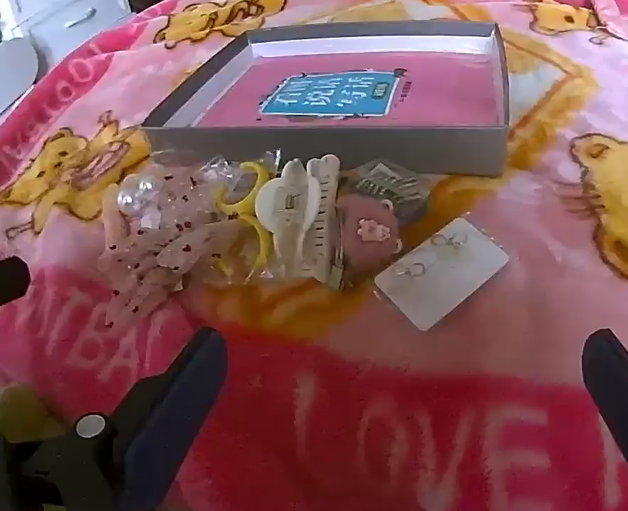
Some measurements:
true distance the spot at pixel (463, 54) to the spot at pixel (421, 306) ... 33.5 cm.
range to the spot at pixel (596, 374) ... 8.6 cm.
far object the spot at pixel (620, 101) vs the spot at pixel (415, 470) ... The spot at pixel (620, 101).
